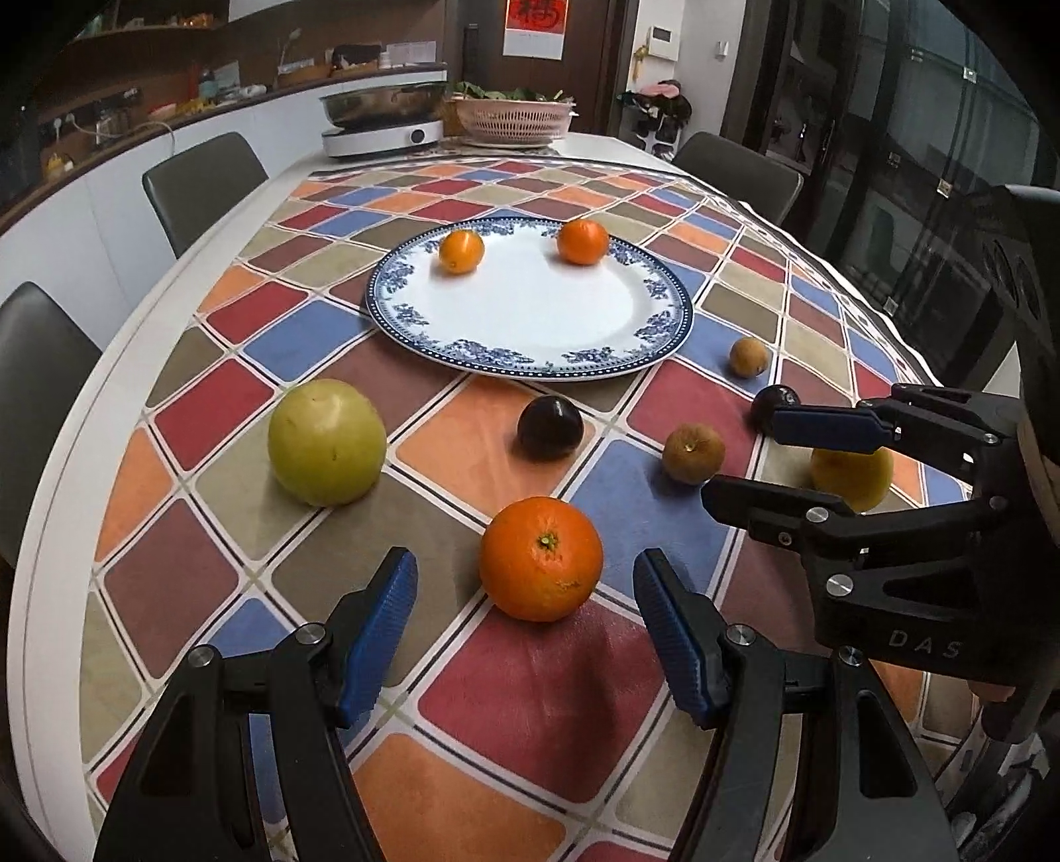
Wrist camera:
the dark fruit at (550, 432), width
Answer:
Approx. 1.1 in
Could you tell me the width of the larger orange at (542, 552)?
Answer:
Approx. 1.5 in
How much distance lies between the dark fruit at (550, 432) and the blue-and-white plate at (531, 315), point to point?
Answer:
Approx. 4.2 in
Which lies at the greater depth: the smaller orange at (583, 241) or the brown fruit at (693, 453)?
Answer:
The smaller orange
